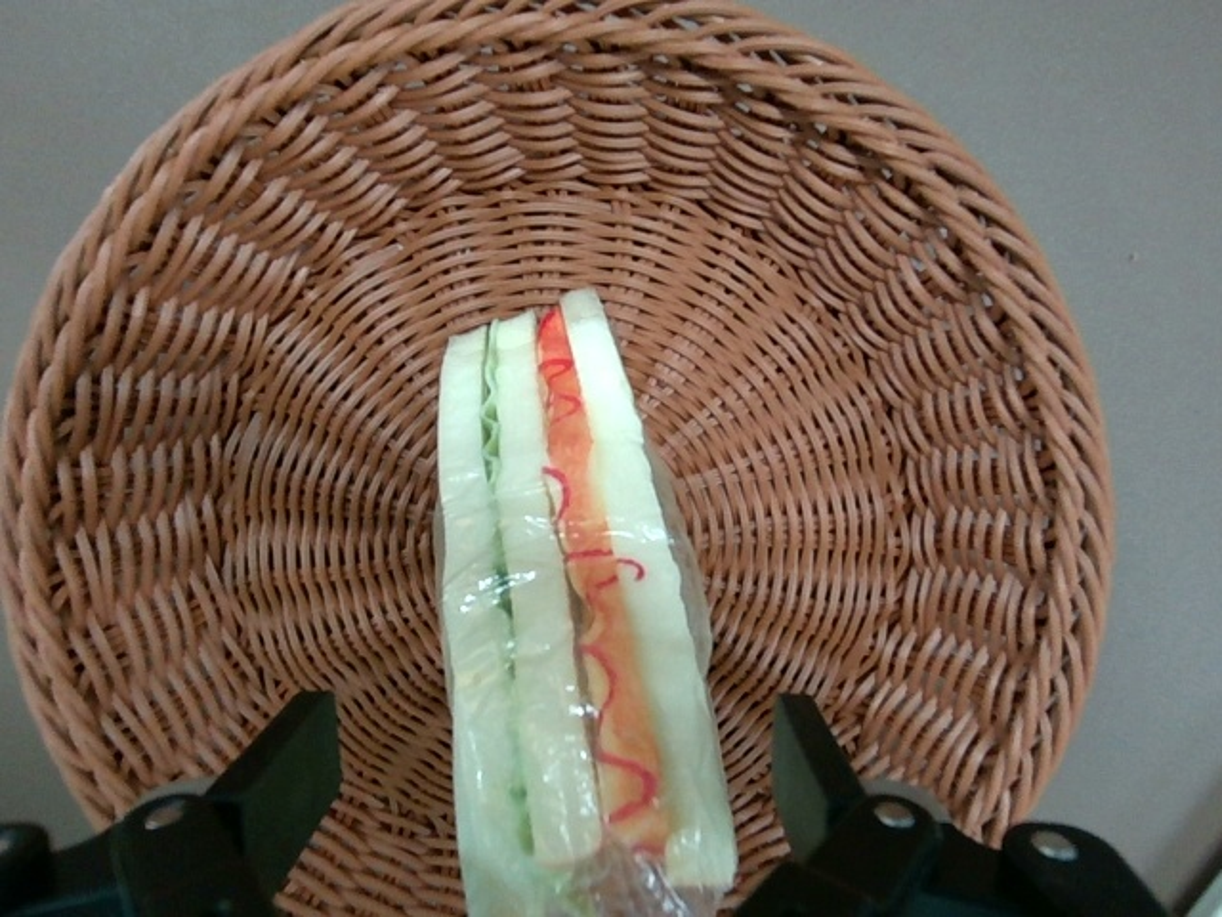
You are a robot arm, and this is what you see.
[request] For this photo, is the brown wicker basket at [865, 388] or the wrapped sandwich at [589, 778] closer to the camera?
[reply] wrapped sandwich
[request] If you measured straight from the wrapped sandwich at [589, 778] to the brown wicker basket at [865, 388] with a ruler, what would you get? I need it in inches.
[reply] 6.0
